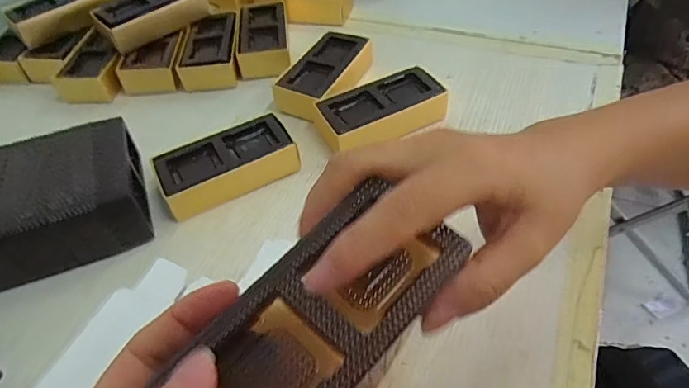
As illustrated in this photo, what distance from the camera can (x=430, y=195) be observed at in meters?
0.163

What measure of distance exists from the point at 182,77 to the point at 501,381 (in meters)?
0.414

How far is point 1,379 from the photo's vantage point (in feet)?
1.030

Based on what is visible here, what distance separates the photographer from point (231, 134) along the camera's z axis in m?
0.419

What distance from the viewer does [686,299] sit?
108.8cm

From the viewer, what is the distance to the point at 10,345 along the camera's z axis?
32.8 centimetres

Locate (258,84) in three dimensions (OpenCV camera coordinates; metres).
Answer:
(-0.094, -0.119, 0.524)

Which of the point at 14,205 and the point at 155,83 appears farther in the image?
the point at 155,83

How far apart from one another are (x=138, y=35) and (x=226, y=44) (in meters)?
0.092

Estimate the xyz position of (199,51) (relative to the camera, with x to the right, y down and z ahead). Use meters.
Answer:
(-0.159, -0.156, 0.526)

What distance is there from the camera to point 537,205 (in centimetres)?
18.0

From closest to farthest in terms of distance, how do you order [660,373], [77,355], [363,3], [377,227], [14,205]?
1. [377,227]
2. [77,355]
3. [14,205]
4. [660,373]
5. [363,3]

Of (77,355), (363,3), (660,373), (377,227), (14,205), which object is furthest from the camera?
(363,3)

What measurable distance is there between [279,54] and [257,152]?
0.150 metres

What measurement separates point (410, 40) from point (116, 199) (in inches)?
14.75

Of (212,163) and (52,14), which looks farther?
(52,14)

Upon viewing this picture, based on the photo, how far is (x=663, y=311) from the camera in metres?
1.073

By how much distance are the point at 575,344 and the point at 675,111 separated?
0.492 feet

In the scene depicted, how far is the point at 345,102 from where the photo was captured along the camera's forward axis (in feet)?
1.448

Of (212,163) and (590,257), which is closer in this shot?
(590,257)

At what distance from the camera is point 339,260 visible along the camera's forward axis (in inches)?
6.22

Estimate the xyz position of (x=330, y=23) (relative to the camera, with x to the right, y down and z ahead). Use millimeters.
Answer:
(-18, -212, 596)

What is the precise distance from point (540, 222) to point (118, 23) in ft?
1.589
